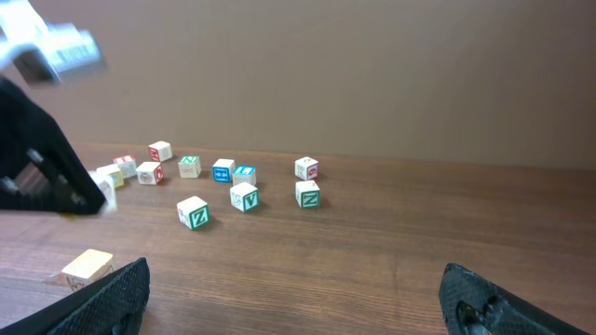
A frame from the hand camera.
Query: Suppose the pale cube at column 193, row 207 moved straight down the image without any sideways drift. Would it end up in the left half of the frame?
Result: yes
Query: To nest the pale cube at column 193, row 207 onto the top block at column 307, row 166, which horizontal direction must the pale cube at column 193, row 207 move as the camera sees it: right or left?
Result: right
